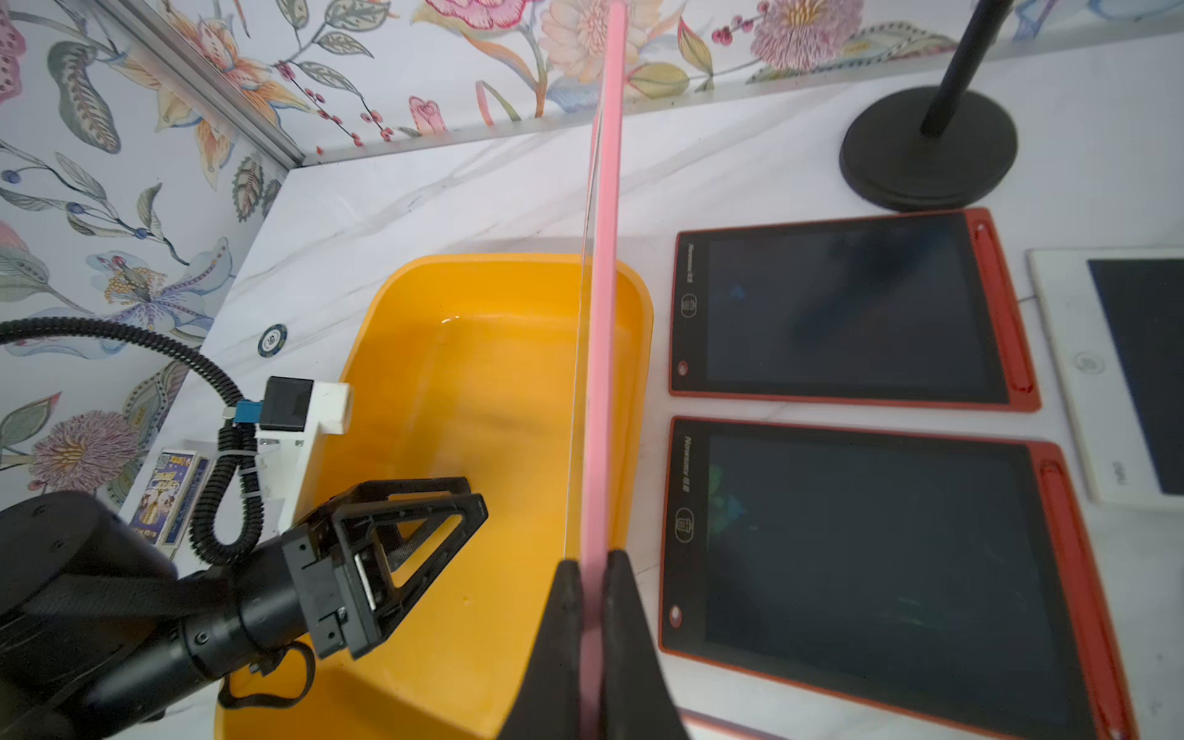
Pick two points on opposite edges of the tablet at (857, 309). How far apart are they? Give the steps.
Real size ≈ 14.2 cm
Edge pixels: (853, 402), (862, 219)
Apparent size = √((862 - 853)² + (402 - 219)²) = 183 px
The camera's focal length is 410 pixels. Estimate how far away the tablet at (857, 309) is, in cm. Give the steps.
Depth = focal length · real size / apparent size = 410 · 14.2 / 183 = 31.8 cm
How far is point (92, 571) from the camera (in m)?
0.165
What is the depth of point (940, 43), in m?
0.383
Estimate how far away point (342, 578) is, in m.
0.206
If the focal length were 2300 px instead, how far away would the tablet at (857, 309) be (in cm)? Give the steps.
Depth = focal length · real size / apparent size = 2300 · 14.2 / 183 = 178.5 cm
